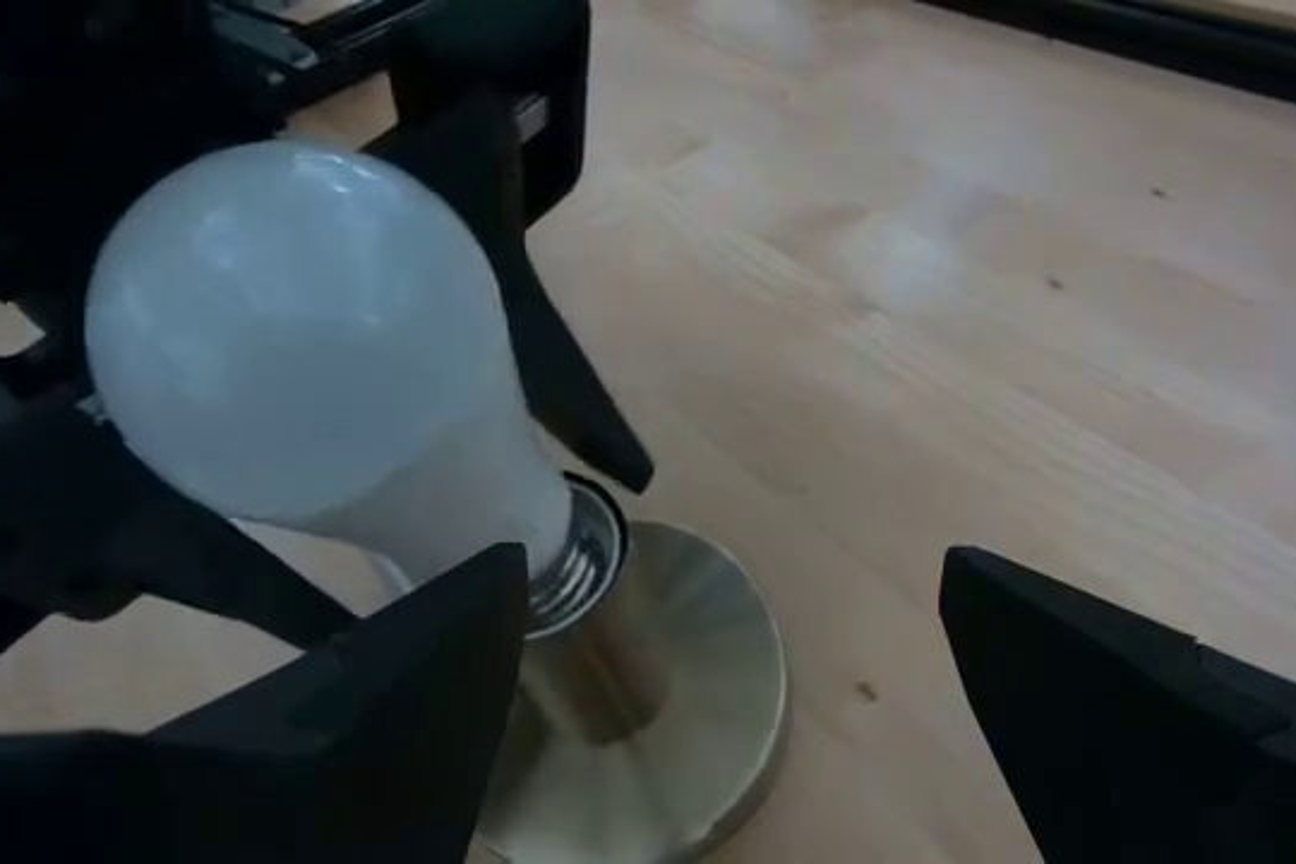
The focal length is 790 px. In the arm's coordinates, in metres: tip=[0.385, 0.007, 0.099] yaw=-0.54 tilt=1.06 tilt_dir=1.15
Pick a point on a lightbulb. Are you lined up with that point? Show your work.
Lightbulb: at (313, 361)
Where the gripper would land if it went straight down: (798, 788)
Gap right in the picture ≈ -0.045 m
Gap up in the picture ≈ 0.009 m
Picture right, in the arm's axes = (cos(yaw), sin(yaw)) = (cos(-0.54), sin(-0.54)) = (0.858, -0.514)
Picture up, in the arm's axes = (-sin(yaw), cos(yaw)) = (0.514, 0.858)
Move = gap right × picture right + gap up × picture up = -0.045 × (0.858, -0.514) + 0.009 × (0.514, 0.858) = (-0.034, 0.031) m
Goal = tip + move = (0.385, 0.007) + (-0.034, 0.031) = (0.351, 0.038) m
Length of the move = √((-0.034)² + 0.031²) = 0.046 m
Lined up (within 0.02 m)? 0.046 ≥ 0.02, so no
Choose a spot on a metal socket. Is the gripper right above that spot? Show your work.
Metal socket: at (615, 699)
Where the gripper would land if it went straight down: (798, 788)
Gap right in the picture ≈ -0.038 m
Gap up in the picture ≈ 0.010 m
Picture right, in the arm's axes = (cos(yaw), sin(yaw)) = (cos(-0.54), sin(-0.54)) = (0.858, -0.514)
Picture up, in the arm's axes = (-sin(yaw), cos(yaw)) = (0.514, 0.858)
Move = gap right × picture right + gap up × picture up = -0.038 × (0.858, -0.514) + 0.010 × (0.514, 0.858) = (-0.027, 0.028) m
Goal = tip + move = (0.385, 0.007) + (-0.027, 0.028) = (0.358, 0.035) m
Length of the move = √((-0.027)² + 0.028²) = 0.039 m
Lined up (within 0.02 m)? 0.039 ≥ 0.02, so no
